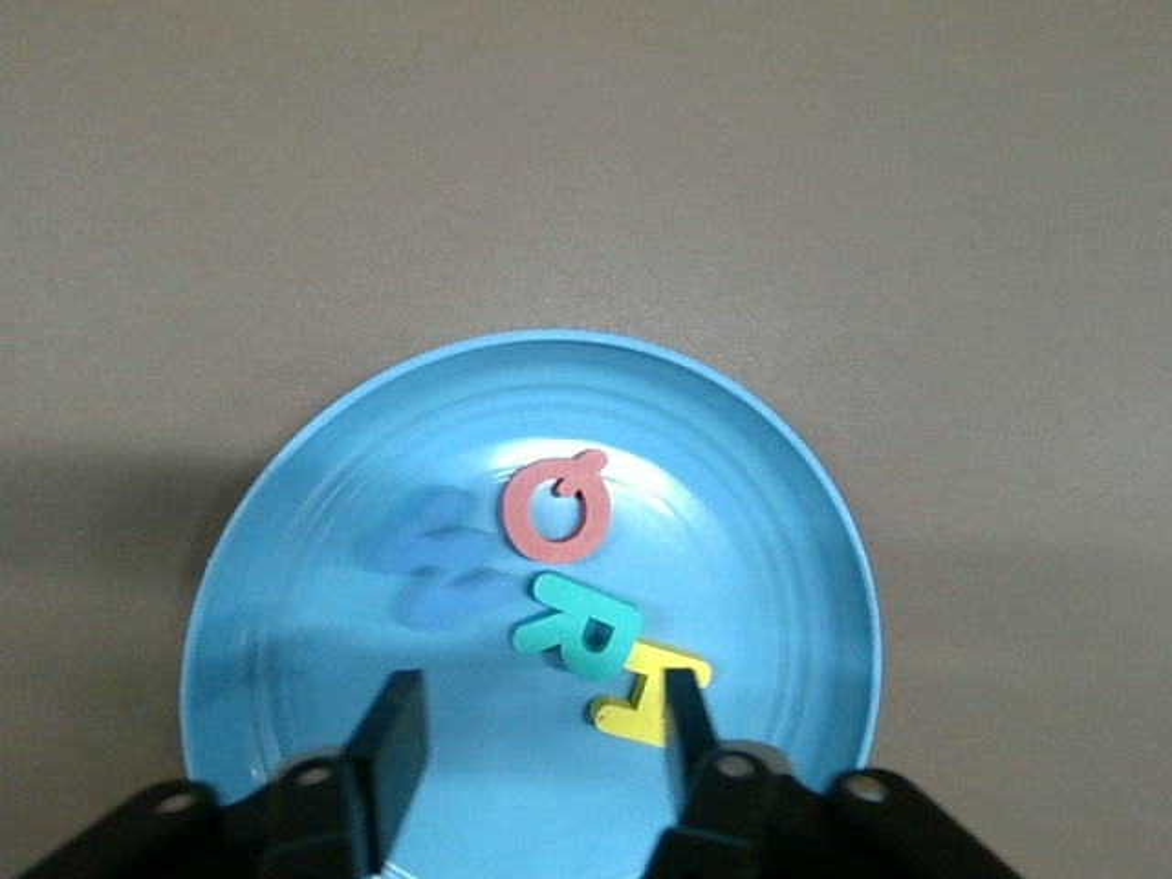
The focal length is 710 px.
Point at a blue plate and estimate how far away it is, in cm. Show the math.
Location: (363, 563)
Edge pixels: (196, 605), (876, 605)
Span in pixels = 876 - 196 = 680 px
True span ≈ 18.8 cm
Distance from the camera = focal length × true span / span in pixels = 710 × 18.8 / 680 = 19.6 cm
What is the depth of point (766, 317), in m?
0.231
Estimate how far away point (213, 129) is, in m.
0.200
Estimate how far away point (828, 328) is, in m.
0.235
